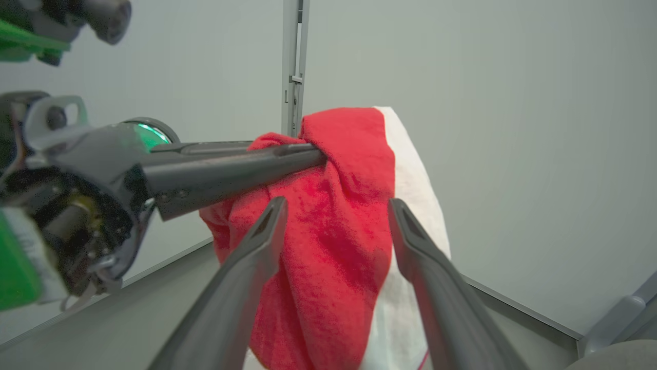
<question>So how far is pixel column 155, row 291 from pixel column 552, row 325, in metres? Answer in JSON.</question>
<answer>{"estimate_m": 1.092}</answer>
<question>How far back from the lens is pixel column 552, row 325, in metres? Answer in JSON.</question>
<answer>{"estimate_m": 0.649}</answer>
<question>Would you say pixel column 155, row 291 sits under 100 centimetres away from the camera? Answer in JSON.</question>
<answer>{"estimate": true}</answer>
